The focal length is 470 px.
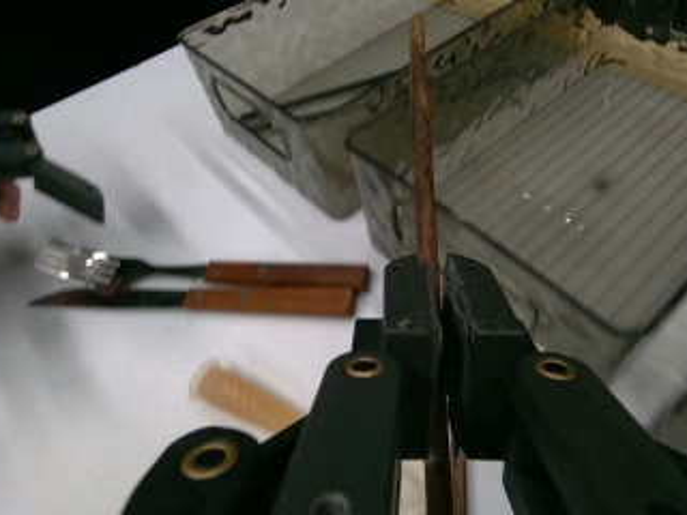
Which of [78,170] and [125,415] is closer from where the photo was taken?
[125,415]

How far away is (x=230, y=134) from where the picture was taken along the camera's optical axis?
36.7cm

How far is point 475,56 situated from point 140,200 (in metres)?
0.25

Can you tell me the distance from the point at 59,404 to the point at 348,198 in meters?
0.19

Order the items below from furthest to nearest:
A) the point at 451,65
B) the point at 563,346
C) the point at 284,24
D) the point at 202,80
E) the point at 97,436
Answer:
1. the point at 284,24
2. the point at 202,80
3. the point at 451,65
4. the point at 97,436
5. the point at 563,346

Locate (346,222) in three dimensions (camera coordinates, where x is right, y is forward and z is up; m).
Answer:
(0.003, 0.295, 0.022)

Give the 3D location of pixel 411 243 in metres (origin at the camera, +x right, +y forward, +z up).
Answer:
(0.034, 0.231, 0.007)

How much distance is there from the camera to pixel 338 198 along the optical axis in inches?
11.13

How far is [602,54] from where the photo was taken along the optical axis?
1.114 ft

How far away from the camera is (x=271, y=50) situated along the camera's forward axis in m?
0.37

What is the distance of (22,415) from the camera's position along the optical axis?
10.23 inches

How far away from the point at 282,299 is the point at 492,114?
180 mm

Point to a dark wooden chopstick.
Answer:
[424, 140]

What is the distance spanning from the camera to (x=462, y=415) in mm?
74

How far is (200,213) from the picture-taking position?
0.33 meters

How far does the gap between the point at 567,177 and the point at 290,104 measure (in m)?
0.22

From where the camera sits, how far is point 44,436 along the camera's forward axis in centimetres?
25.0

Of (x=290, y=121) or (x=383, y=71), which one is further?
(x=383, y=71)
